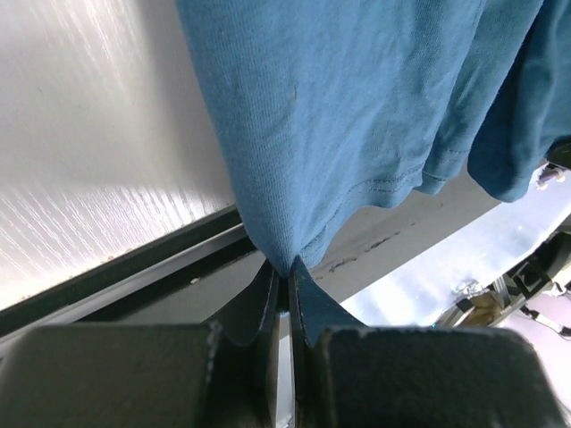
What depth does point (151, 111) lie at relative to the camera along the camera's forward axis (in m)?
0.104

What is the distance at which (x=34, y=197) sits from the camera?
0.103m

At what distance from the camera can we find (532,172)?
186 millimetres

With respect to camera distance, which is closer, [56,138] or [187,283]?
[56,138]

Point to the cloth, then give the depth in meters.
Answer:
(322, 134), 0.129 meters

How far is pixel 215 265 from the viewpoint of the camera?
172 millimetres

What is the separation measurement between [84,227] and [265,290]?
0.066m

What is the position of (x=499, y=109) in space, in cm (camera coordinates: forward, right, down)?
(17.8, 10.7, -5.2)

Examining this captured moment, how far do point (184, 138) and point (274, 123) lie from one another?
0.103 ft

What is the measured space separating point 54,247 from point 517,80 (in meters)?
0.205

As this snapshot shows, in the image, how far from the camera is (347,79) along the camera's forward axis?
0.124m

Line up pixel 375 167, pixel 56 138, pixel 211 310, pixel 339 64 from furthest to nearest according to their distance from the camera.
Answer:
pixel 211 310 > pixel 375 167 > pixel 339 64 > pixel 56 138

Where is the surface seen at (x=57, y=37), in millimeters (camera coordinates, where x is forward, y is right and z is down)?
(80, -51, -40)

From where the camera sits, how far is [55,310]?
13.5cm

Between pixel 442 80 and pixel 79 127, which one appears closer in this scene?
pixel 79 127

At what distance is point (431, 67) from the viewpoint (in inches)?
5.42

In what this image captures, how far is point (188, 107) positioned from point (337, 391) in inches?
3.88

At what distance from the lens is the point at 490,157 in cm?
19.4
